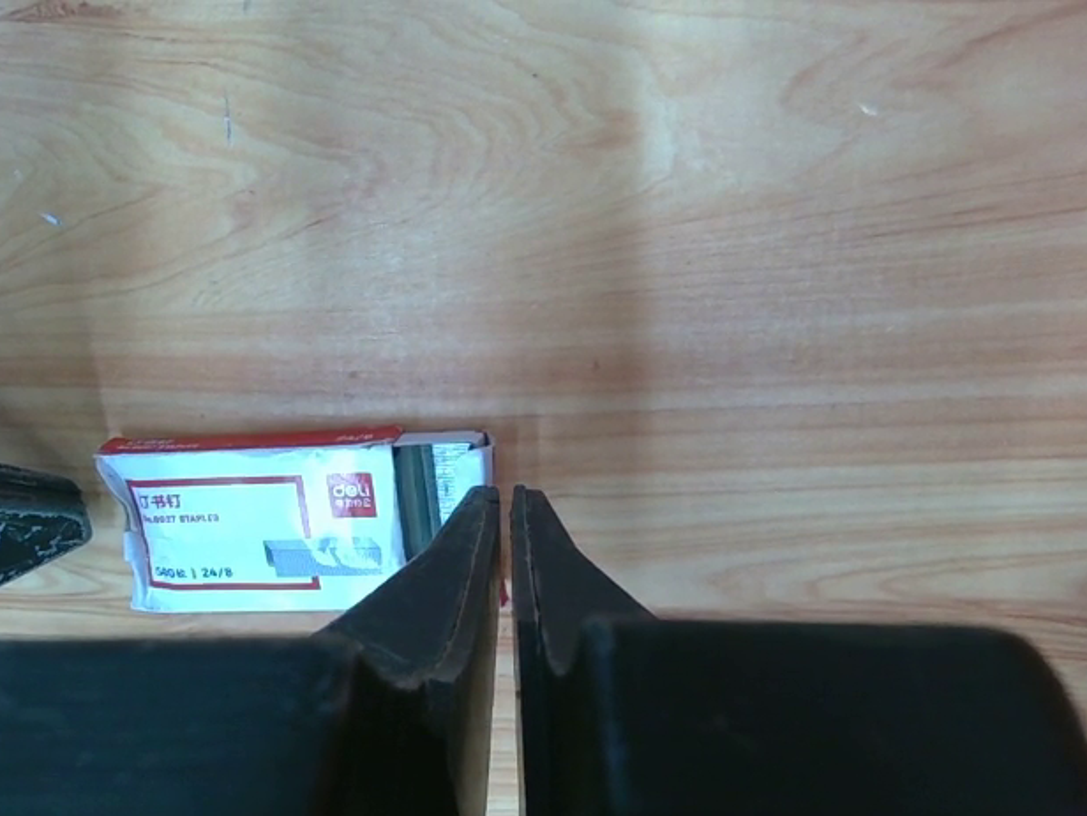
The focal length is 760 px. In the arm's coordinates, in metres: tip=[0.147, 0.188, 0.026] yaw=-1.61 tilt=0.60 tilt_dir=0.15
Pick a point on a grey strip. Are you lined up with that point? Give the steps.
Grey strip: pixel (419, 491)
Where the gripper would land, going straight down: (490, 478)
Offset right in the image ~ -0.012 m
Offset up in the image ~ 0.002 m
Image right, in the arm's axes = (cos(yaw), sin(yaw)) = (cos(-1.61), sin(-1.61)) = (-0.039, -0.999)
Image up, in the arm's axes = (-sin(yaw), cos(yaw)) = (0.999, -0.039)
Move = offset right * image right + offset up * image up = -0.012 * (-0.039, -0.999) + 0.002 * (0.999, -0.039) = (0.002, 0.012) m
Goal = tip + move = (0.147, 0.188) + (0.002, 0.012) = (0.149, 0.200) m
Length of the move = sqrt(0.002**2 + 0.012**2) = 0.012 m
Lined up (within 0.02 m)? 0.012 < 0.02, so yes
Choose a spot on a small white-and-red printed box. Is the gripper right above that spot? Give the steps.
Small white-and-red printed box: pixel (260, 527)
Where the gripper would land, going straight down: (490, 478)
Offset right in the image ~ -0.048 m
Offset up in the image ~ -0.007 m
Image right, in the arm's axes = (cos(yaw), sin(yaw)) = (cos(-1.61), sin(-1.61)) = (-0.039, -0.999)
Image up, in the arm's axes = (-sin(yaw), cos(yaw)) = (0.999, -0.039)
Move = offset right * image right + offset up * image up = -0.048 * (-0.039, -0.999) + (-0.007) * (0.999, -0.039) = (-0.005, 0.048) m
Goal = tip + move = (0.147, 0.188) + (-0.005, 0.048) = (0.142, 0.236) m
Length of the move = sqrt((-0.005)**2 + 0.048**2) = 0.048 m
Lined up (within 0.02 m)? 0.048 >= 0.02, so no
